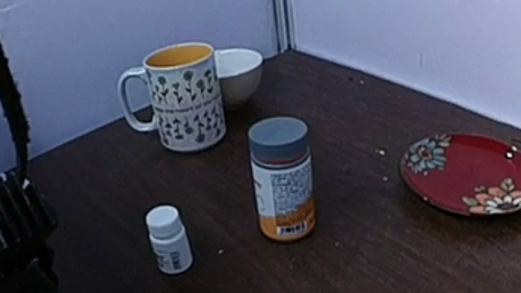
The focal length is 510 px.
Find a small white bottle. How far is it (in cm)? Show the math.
Position in the image: (168, 237)
Endpoints: (158, 205), (179, 273)
Span in the image = √((179 - 158)² + (273 - 205)²) = 71 px
Real span ≈ 6.5 cm
Distance = focal length × real span / span in the image = 510 × 6.5 / 71 = 46.7 cm
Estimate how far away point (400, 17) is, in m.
0.722
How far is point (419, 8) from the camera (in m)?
0.688
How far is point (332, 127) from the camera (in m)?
0.660
